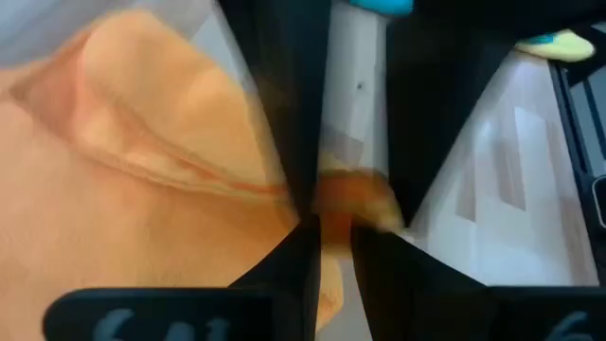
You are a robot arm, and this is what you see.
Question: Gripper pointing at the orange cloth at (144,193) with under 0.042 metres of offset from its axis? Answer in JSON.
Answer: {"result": false}

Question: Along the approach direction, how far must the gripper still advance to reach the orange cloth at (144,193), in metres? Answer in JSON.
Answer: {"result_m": 0.039}

